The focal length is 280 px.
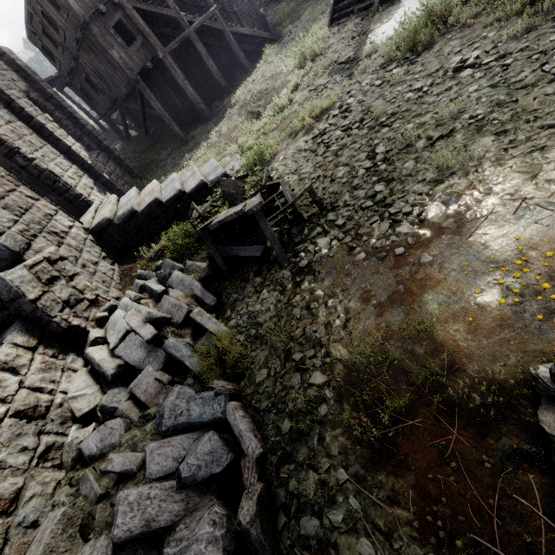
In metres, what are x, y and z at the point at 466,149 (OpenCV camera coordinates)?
(2.81, -1.90, 4.11)

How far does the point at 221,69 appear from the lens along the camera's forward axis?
2009 cm

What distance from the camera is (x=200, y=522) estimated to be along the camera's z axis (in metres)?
2.55

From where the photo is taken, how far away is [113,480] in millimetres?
3318

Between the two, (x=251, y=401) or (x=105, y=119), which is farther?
(x=105, y=119)

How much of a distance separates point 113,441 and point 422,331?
13.9ft

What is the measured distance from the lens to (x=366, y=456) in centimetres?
262

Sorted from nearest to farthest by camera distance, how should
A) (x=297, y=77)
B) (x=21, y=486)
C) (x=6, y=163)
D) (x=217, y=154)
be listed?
(x=21, y=486) → (x=6, y=163) → (x=297, y=77) → (x=217, y=154)

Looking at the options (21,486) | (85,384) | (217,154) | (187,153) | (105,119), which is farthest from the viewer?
(105,119)

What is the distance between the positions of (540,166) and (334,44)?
37.7ft

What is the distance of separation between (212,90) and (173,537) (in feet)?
78.4

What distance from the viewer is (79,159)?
11.3 metres

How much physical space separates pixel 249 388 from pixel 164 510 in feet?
5.00

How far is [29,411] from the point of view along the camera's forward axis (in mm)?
3992

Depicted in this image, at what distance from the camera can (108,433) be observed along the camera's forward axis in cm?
386

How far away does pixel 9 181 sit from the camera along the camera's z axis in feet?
23.3

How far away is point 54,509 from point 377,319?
4.59 meters

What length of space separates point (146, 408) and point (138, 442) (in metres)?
0.64

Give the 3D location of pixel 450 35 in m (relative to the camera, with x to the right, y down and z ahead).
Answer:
(3.95, -5.51, 6.33)

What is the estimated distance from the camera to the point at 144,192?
10008 mm

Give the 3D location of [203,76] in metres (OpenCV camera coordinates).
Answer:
(-5.19, -14.04, 19.41)

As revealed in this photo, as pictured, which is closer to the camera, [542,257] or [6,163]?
[542,257]

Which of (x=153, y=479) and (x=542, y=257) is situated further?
(x=153, y=479)
